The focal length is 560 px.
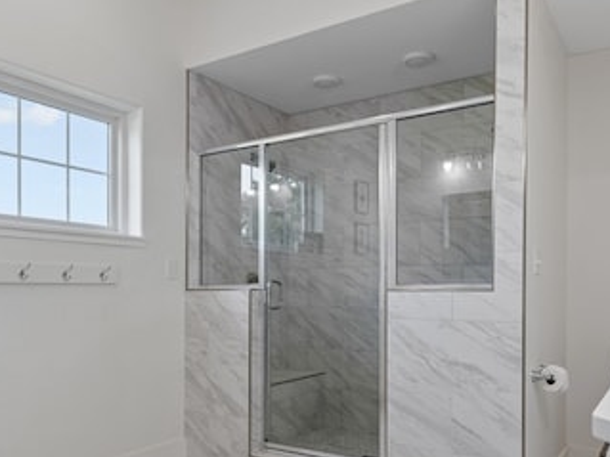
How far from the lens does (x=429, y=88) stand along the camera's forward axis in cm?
377

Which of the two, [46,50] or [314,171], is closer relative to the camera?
[46,50]

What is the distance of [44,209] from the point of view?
9.20ft

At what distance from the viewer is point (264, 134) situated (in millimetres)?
4104

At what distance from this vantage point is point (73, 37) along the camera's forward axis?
9.30ft

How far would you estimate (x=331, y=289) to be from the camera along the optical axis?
126 inches

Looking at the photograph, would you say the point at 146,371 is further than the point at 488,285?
Yes

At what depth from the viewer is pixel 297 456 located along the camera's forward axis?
116 inches

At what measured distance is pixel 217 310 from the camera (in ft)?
10.5

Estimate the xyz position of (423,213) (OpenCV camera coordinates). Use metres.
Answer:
(0.60, -0.07, 2.81)

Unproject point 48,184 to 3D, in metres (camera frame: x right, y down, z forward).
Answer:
(-1.27, -0.21, 2.84)

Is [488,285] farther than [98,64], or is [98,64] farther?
[98,64]

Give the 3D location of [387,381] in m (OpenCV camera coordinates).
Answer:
(0.40, 0.74, 2.64)

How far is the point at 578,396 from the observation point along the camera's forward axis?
3041mm

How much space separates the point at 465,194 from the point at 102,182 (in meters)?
1.92

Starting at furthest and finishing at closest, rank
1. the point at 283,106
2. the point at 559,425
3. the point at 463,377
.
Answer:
the point at 283,106
the point at 559,425
the point at 463,377

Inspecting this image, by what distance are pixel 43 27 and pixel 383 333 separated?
7.12 feet

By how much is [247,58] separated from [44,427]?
2.21 metres

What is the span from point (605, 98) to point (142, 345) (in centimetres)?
288

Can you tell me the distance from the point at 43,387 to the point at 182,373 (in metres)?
0.87

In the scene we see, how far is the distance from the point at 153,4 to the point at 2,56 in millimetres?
1016

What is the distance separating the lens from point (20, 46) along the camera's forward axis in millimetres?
2609

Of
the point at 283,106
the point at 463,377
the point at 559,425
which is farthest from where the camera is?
the point at 283,106
